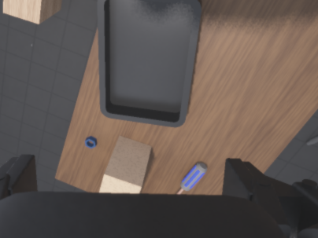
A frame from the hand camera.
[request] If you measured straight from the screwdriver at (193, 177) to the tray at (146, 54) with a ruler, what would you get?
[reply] 19.1 centimetres
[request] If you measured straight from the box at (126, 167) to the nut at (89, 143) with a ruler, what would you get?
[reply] 9.0 centimetres
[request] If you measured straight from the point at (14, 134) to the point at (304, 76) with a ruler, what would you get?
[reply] 41.8 centimetres
